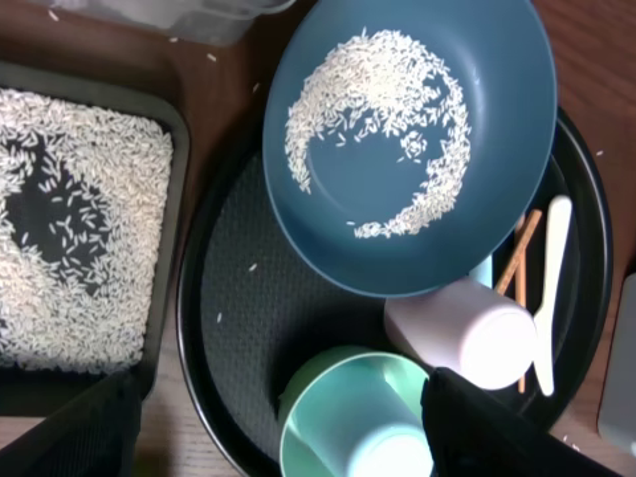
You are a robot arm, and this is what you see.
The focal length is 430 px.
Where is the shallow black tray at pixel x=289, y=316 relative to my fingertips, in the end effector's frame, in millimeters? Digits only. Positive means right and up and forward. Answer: (4, -111, 180)
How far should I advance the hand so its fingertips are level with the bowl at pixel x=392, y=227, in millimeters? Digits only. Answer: 213
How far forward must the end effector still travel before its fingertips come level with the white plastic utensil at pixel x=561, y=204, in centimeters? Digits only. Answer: 25.6
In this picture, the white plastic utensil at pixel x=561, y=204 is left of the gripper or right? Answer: right
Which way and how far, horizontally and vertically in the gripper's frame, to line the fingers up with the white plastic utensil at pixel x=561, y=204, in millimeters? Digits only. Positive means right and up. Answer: (227, -56)
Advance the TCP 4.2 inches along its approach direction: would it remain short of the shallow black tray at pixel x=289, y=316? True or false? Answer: true
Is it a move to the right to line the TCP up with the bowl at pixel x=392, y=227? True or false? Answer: true
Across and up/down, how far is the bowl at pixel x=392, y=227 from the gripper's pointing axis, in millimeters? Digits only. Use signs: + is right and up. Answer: (79, -57)
